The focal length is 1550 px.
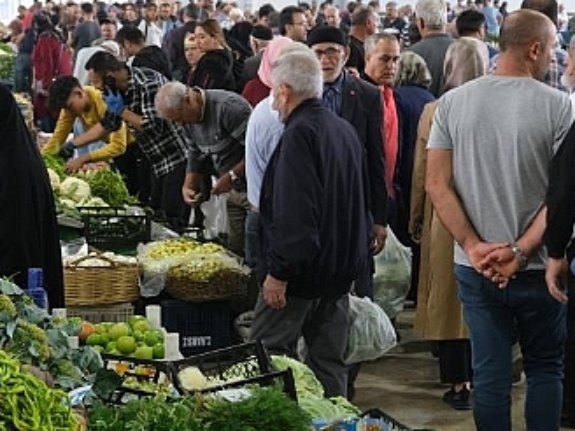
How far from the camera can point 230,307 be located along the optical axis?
27.6ft

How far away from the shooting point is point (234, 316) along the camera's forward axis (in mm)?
8468

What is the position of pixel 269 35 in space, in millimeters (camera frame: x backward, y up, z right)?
(-12510, 1443, -148)

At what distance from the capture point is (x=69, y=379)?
16.8 feet

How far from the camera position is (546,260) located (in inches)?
226

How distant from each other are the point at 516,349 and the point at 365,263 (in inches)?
82.9

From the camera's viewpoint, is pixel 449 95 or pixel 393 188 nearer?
pixel 449 95

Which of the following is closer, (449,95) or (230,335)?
(449,95)

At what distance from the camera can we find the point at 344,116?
7.73m

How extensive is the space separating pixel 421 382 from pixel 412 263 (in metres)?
0.95

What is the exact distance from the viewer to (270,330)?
6480 millimetres

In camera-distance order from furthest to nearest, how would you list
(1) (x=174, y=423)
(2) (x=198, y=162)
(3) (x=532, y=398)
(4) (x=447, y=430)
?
(2) (x=198, y=162) > (4) (x=447, y=430) > (3) (x=532, y=398) > (1) (x=174, y=423)

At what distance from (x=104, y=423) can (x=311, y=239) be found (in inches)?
72.2

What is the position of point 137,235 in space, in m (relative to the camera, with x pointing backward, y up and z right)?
(-9.11, -0.12, -0.88)

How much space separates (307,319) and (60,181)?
3686 mm

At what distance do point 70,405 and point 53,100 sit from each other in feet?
21.0

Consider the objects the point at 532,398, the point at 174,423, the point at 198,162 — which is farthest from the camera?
the point at 198,162

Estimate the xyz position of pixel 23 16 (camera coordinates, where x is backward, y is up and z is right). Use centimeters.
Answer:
(-2827, 362, -480)

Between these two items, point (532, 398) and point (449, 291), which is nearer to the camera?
point (532, 398)

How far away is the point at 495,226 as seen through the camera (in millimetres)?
5773

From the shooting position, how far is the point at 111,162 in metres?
11.7

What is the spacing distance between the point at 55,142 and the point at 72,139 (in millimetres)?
142

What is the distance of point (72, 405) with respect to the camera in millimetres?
4821
